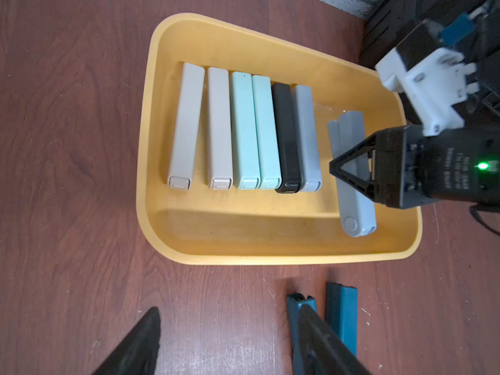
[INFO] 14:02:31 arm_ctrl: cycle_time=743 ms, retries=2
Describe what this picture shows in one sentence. A robot arm's gripper holds a grey case over a yellow bin containing a row of similar slim cases, with two dark teal ones lying outside it.
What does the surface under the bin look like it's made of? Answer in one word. Wood
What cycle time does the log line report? 743 ms
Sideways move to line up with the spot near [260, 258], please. 0.026 m right
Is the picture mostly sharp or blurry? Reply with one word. Sharp
